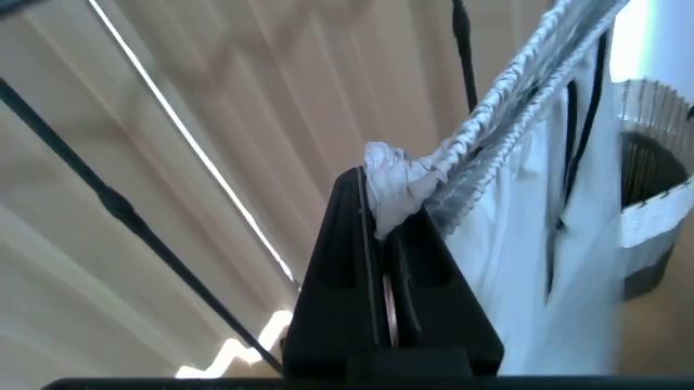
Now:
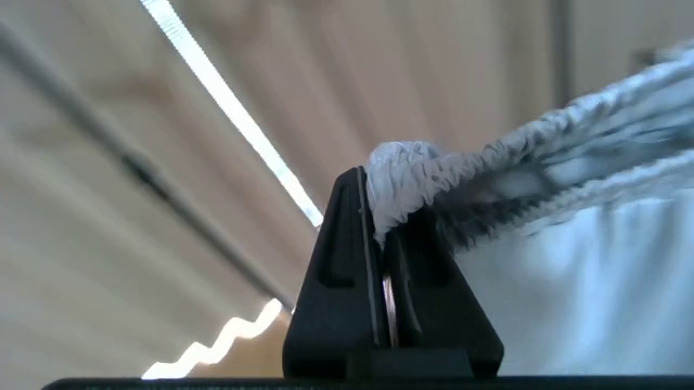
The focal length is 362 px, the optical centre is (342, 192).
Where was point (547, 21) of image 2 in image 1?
[460, 79]
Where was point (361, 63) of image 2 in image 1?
[312, 111]
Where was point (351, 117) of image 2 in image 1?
[304, 157]
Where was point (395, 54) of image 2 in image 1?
[341, 104]
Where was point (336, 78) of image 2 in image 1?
[290, 124]
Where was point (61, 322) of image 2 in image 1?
out of view
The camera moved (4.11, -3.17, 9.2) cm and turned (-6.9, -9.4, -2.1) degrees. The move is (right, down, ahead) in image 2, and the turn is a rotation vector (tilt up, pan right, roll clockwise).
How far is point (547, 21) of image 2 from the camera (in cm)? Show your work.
Match in image 1: (460, 79)
Lens distortion: small
Corrected for the turn = (460, 79) rotated by (6.9, 9.4, 2.1) degrees = (544, 25)
Shift in y = 25 − 21 = 4 px, too small to triangulate
Estimated depth ≈ 88.7 cm
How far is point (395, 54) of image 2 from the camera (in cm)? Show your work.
Match in image 1: (341, 104)
Lens distortion: small
Corrected for the turn = (341, 104) rotated by (6.9, 9.4, 2.1) degrees = (406, 56)
Shift in x = 406 − 395 = 11 px
Pixels from centre = 406 − 342 = 64 px
Depth = (focal length × move right − pixels from centre × move ahead) / shift = (362 × 4.11 − 64 × 9.2) / 11 = (1487.82 − 588.8) / 11 = 899.02 / 11 = 81.7 cm
